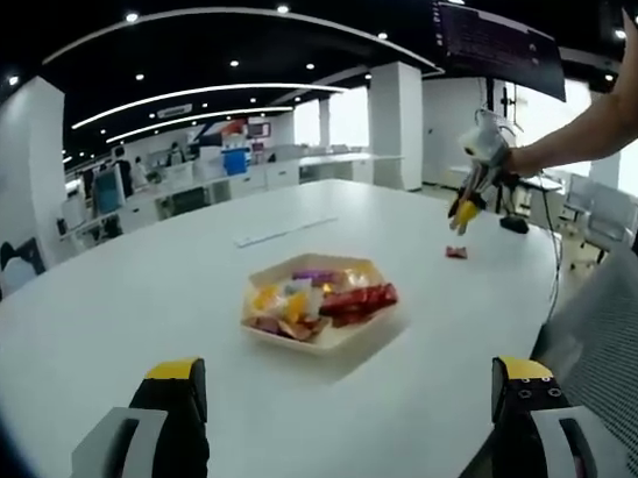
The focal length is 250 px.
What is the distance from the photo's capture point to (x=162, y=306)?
361 millimetres

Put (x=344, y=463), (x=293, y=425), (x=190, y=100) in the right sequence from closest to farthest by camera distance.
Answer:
(x=344, y=463), (x=293, y=425), (x=190, y=100)

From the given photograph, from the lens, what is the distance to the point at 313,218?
733mm

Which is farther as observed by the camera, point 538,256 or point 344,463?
point 538,256

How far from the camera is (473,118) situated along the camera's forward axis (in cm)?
363.9

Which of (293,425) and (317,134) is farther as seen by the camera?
(317,134)

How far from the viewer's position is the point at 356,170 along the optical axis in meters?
3.240

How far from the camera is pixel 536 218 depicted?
1725 mm

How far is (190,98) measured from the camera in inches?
182.56

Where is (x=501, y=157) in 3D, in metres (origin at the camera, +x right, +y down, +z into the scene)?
(0.316, -0.153, 0.331)

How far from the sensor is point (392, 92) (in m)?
3.860

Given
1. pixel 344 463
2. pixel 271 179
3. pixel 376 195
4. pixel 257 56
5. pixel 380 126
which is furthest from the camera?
pixel 380 126

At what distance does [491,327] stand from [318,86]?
238.65 inches

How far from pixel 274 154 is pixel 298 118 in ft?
7.540

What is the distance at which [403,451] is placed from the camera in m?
0.136

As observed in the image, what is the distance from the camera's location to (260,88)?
5.159 m

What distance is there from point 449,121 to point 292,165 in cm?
354.7

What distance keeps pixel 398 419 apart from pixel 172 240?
762 mm

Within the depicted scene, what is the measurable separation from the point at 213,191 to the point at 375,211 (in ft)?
8.492

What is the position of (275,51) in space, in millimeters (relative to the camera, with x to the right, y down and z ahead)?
(-853, -3219, 3283)

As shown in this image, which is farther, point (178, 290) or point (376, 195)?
point (376, 195)

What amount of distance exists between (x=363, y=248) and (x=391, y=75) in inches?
183.63

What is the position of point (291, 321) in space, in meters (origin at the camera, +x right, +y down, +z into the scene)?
(-0.034, 0.098, 0.282)
